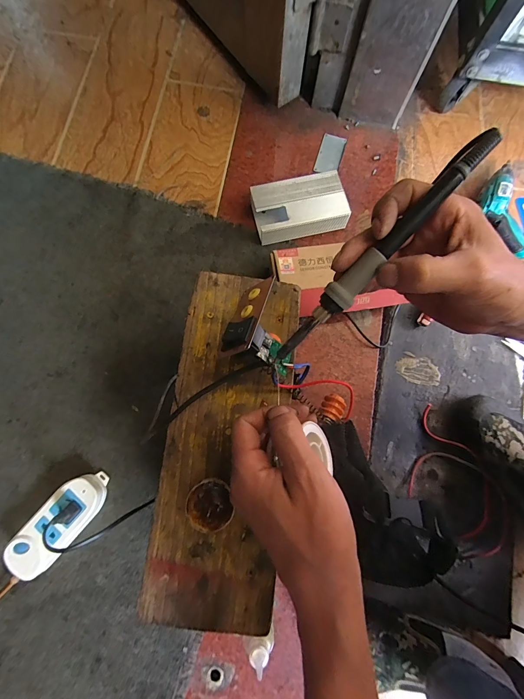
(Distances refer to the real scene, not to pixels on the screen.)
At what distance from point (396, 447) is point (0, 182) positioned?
81.2 centimetres

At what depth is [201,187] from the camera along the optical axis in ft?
1.824

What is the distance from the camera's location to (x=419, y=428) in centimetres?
53.8

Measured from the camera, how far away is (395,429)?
536mm

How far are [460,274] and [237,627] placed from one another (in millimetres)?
310

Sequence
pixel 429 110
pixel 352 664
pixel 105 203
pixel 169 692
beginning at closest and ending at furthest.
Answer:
pixel 352 664
pixel 169 692
pixel 105 203
pixel 429 110

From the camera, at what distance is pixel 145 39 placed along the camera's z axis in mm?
623

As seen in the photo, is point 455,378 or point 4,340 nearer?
point 4,340

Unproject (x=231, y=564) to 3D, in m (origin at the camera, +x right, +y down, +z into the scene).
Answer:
(-0.025, 0.179, 0.263)

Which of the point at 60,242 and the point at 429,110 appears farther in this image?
the point at 429,110

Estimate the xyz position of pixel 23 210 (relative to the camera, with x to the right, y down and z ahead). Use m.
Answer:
(-0.403, -0.234, 0.535)

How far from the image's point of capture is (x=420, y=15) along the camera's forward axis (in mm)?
431

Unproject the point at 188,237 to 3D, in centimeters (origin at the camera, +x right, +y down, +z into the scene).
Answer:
(-12.3, -18.7, 53.1)

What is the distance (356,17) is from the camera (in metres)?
0.454

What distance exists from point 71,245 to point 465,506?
772 mm

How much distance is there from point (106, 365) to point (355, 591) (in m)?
0.438

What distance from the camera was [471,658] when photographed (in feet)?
1.242

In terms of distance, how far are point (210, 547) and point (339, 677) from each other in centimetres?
13.1

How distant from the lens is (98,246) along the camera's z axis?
523mm

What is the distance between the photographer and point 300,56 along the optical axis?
50.9 centimetres

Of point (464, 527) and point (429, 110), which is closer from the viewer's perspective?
point (464, 527)

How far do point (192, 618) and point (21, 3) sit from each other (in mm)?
1073

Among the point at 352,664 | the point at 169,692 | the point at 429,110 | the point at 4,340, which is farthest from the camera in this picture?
the point at 429,110
